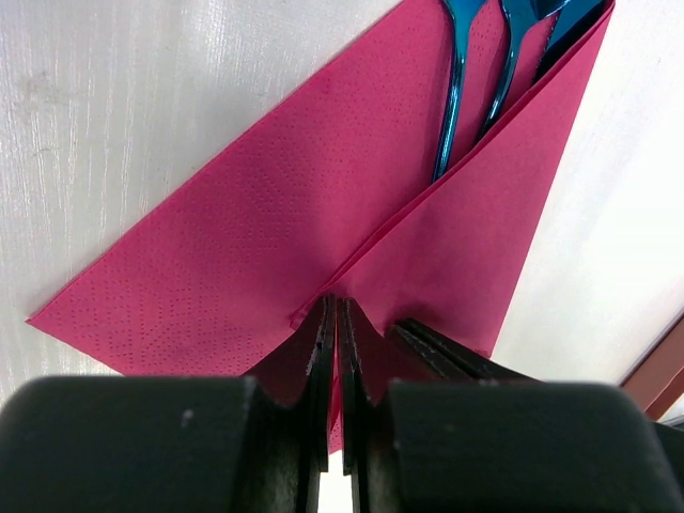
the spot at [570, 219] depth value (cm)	19
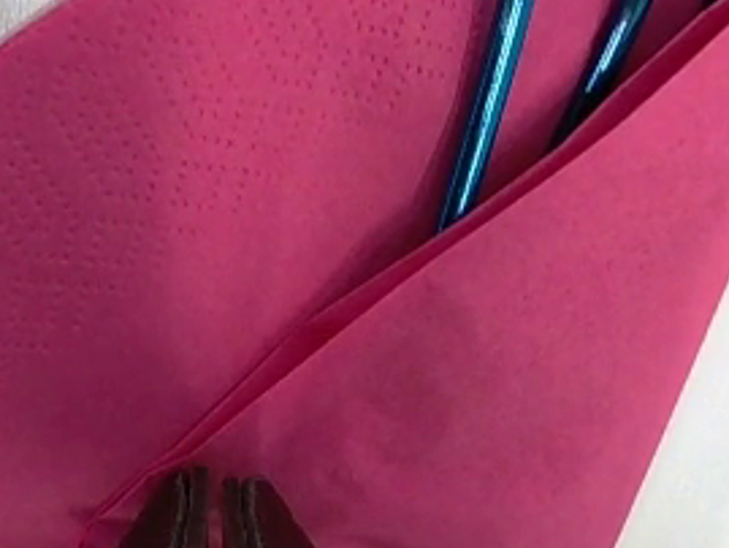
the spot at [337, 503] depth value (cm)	15
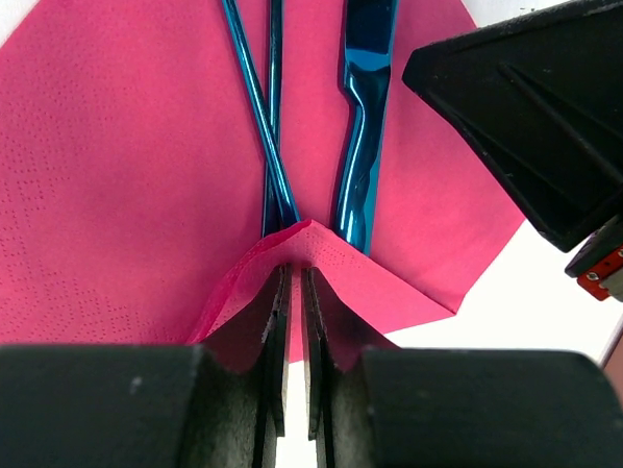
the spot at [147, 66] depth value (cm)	12
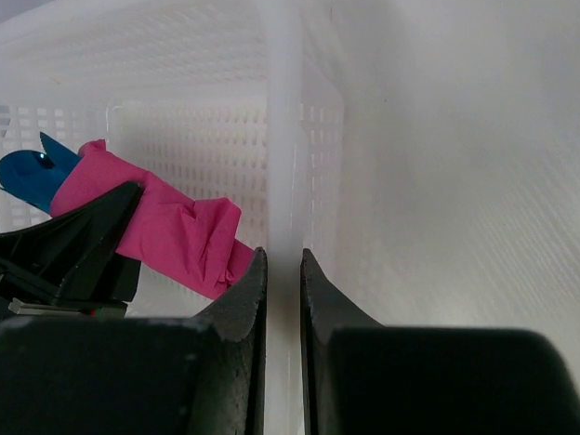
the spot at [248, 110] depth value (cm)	26
